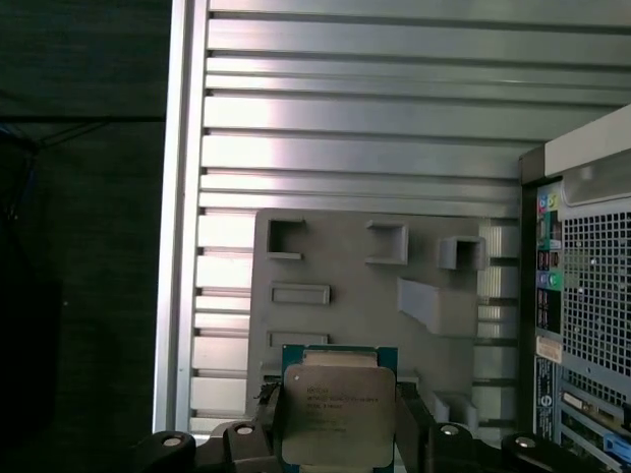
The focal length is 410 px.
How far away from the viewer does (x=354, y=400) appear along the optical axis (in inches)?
5.95

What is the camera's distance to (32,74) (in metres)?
1.264

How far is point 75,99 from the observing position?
126.0 centimetres

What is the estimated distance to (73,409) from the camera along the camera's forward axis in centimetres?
120.8

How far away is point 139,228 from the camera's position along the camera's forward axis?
4.058 feet

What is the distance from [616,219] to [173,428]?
41.9cm

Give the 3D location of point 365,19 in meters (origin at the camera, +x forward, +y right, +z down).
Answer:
(0.410, 0.051, -0.221)

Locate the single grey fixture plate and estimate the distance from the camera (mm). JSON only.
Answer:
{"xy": [346, 287], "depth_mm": 390}

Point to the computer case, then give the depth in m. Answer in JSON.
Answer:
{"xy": [590, 298], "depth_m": 0.306}

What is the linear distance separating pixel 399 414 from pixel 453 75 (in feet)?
1.191

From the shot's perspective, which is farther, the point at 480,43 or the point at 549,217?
the point at 480,43

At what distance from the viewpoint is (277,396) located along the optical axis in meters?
0.140

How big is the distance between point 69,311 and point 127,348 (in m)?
0.212

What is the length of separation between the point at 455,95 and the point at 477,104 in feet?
0.080

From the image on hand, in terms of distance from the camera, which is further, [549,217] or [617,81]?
[617,81]

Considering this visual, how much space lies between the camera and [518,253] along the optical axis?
384 mm

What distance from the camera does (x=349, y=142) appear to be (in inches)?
15.87

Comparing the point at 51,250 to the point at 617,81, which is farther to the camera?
the point at 51,250

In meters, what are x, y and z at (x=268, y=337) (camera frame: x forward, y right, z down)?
(0.375, -0.044, 0.094)
